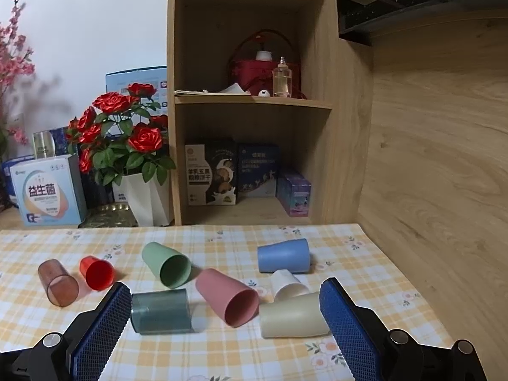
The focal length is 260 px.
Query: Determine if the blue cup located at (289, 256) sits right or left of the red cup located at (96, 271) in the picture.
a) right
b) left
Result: a)
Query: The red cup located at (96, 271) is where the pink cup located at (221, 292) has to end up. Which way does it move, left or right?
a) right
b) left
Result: b)
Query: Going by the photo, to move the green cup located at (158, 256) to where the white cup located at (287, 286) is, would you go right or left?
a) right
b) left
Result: a)
